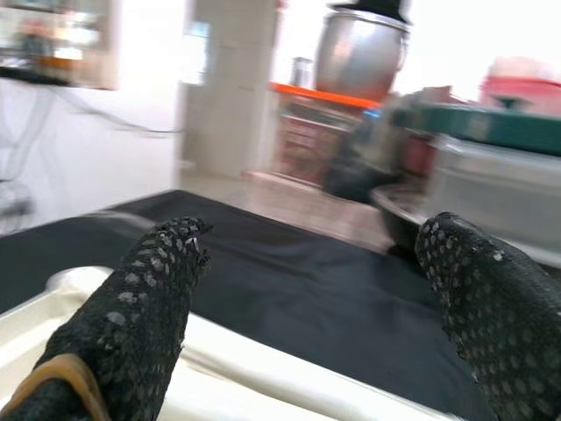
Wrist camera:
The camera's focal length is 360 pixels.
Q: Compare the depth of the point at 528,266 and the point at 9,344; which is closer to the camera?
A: point at 528,266
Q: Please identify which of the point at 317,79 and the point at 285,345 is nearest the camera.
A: point at 285,345
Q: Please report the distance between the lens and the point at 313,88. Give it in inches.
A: 42.9
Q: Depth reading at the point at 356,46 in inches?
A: 39.7
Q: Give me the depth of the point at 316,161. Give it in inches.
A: 41.6
